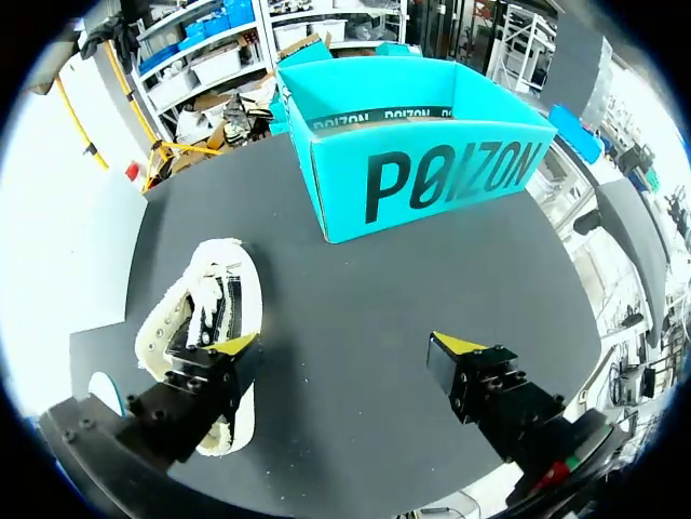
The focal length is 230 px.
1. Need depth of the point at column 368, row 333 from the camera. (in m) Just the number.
0.241
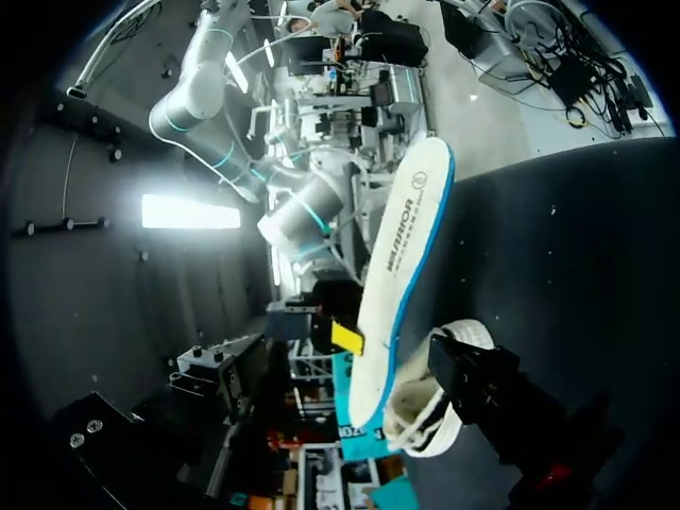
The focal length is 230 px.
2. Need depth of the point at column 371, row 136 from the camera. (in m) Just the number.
2.774
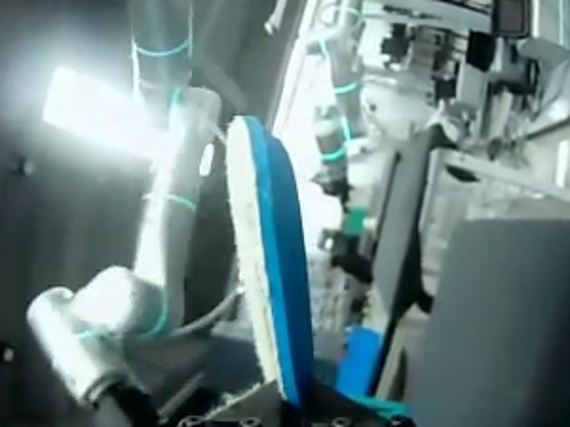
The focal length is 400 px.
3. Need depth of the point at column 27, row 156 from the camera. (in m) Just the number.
2.283
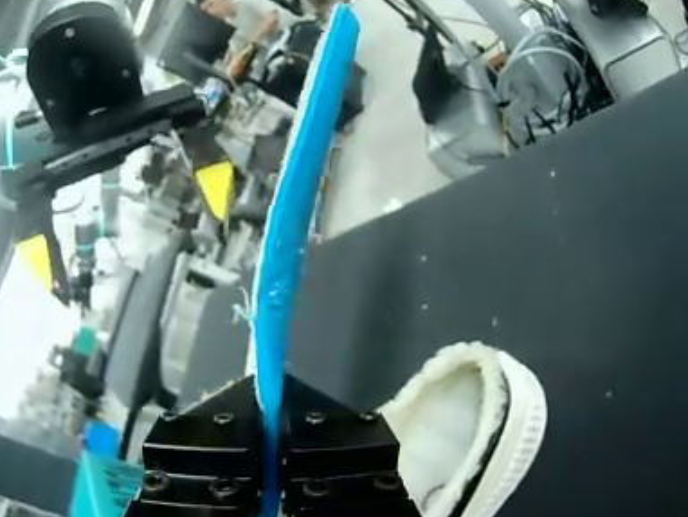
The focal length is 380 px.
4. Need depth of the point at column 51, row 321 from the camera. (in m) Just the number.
3.808
